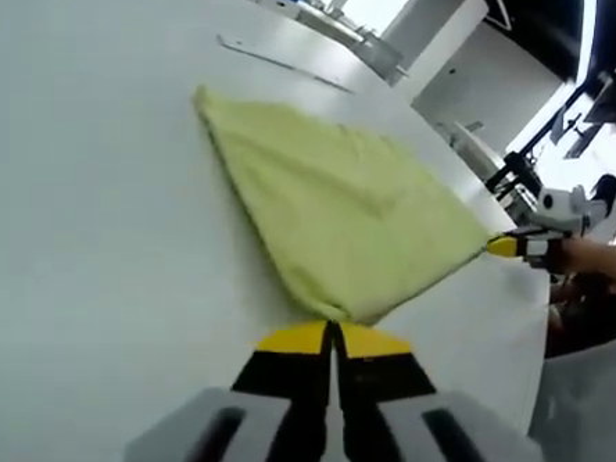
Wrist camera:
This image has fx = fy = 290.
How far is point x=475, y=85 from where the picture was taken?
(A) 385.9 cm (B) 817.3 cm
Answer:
A
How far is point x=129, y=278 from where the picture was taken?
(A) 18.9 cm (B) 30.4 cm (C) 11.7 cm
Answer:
C
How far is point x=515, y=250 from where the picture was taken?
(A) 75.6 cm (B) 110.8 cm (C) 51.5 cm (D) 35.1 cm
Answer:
D
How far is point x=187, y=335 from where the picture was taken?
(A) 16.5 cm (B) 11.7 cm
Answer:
B
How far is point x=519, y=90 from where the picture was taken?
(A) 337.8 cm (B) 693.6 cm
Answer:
A
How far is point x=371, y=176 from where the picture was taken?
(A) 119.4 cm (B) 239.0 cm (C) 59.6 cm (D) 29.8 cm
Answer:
D
